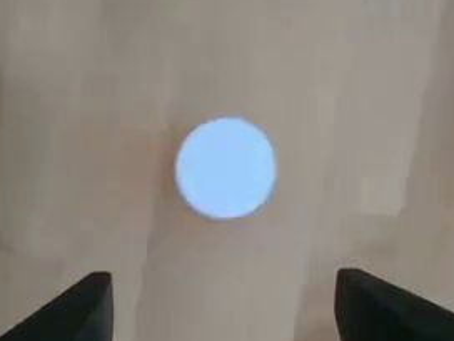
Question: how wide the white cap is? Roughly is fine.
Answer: 2 inches.

